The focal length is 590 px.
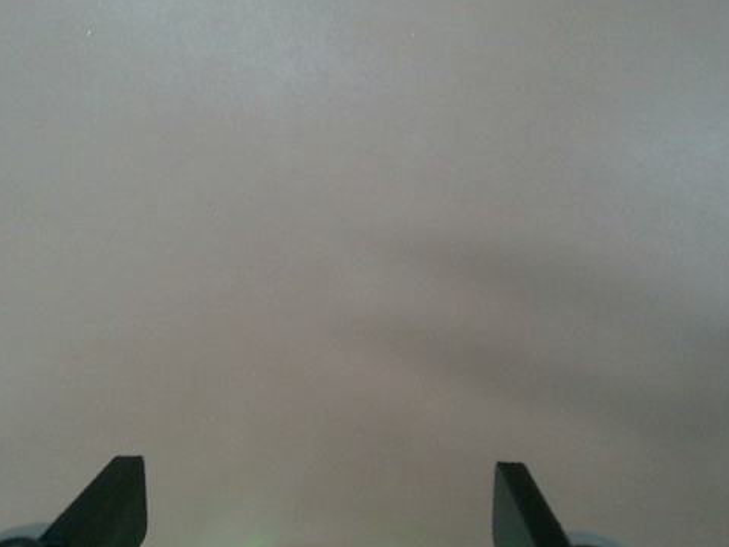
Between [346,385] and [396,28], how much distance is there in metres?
0.382

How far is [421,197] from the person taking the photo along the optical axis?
24.38 inches

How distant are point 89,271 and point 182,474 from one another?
26.3 cm

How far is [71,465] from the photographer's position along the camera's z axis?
70.6 centimetres

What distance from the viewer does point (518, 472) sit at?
0.141 metres

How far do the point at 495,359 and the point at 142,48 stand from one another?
1.628ft

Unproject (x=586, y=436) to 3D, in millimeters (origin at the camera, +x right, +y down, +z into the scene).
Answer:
(250, 183, 667)

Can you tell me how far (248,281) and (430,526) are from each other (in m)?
0.360

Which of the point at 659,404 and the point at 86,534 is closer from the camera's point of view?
the point at 86,534

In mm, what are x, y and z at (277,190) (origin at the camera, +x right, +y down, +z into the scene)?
(-92, -88, 624)

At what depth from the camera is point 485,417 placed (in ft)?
2.192

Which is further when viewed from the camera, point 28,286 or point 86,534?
point 28,286

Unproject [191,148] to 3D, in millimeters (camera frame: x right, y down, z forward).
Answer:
(-181, -131, 619)

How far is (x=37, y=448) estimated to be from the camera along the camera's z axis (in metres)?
0.703

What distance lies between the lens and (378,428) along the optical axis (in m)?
0.677

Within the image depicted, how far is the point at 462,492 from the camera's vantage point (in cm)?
69.0

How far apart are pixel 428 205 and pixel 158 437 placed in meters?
0.414

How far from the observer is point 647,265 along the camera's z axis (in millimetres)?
624

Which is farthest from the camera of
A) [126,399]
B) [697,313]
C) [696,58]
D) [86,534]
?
[126,399]

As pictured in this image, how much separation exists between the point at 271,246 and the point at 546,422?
14.30 inches

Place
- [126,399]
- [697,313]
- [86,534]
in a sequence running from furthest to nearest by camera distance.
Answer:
[126,399]
[697,313]
[86,534]

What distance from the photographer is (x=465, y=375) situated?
0.658m

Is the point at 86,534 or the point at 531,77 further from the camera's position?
the point at 531,77
